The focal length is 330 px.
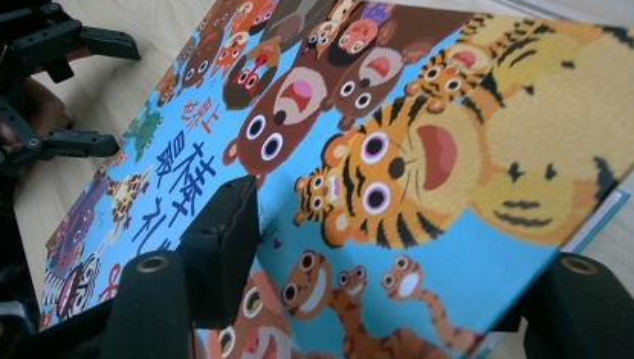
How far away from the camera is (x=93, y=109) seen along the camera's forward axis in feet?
1.022

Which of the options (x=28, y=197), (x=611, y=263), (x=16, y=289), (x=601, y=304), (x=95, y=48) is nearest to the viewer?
(x=601, y=304)

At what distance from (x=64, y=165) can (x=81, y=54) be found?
104 mm

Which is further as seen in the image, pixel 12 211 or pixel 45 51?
pixel 12 211

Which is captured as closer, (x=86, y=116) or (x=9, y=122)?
(x=9, y=122)

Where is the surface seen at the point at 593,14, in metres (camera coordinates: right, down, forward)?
(0.119, -0.071, 0.143)

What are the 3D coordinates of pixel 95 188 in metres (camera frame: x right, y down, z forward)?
(-0.173, 0.007, 0.257)

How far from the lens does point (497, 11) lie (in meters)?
0.161

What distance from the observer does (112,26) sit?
33.8cm

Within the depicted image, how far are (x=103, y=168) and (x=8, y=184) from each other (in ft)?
0.534

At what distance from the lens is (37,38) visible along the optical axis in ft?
0.824

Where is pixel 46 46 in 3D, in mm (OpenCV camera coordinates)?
(-210, -103, 254)

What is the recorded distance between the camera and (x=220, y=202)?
87 millimetres

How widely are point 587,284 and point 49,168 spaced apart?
0.403 metres

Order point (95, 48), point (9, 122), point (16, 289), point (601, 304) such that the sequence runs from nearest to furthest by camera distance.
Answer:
point (601, 304) < point (9, 122) < point (95, 48) < point (16, 289)

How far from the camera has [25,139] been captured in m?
0.228

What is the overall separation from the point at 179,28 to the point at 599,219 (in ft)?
1.005

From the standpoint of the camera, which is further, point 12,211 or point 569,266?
point 12,211

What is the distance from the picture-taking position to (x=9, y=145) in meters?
0.230

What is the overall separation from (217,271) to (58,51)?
290 millimetres

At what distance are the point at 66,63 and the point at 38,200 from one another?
0.444 ft

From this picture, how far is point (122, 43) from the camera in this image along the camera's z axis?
0.909ft

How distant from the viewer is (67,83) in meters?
0.349
